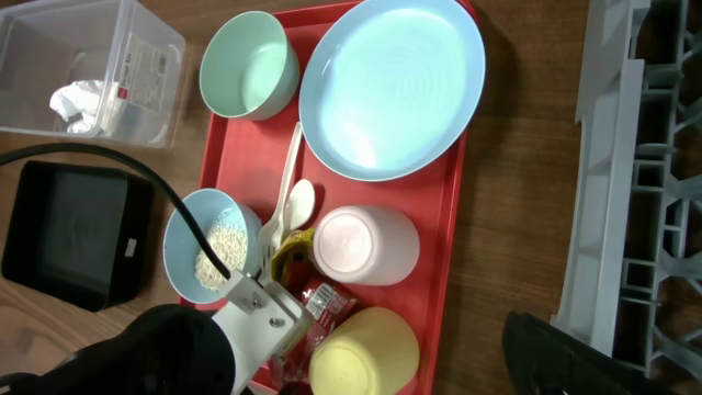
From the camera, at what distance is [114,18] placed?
0.471m

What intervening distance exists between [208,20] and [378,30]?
0.869 feet

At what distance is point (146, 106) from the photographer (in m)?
0.442

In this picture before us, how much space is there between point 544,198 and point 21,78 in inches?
29.90

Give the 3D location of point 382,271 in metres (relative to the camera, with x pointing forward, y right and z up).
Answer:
(0.269, 0.026, -0.057)

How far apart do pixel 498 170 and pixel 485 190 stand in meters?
0.020

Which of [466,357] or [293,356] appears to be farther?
[293,356]

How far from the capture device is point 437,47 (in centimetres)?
33.2

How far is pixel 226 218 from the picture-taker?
40.9cm

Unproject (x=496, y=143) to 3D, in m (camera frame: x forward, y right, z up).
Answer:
(0.311, 0.130, 0.047)

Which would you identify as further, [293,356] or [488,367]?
[293,356]

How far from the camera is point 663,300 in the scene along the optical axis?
249mm

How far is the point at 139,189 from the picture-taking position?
1.509 ft

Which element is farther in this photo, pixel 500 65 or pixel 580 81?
pixel 500 65

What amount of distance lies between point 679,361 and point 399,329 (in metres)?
0.185

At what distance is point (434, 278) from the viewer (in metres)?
0.311

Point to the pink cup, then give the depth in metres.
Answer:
(365,244), 0.253 metres

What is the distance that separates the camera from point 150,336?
7.5cm
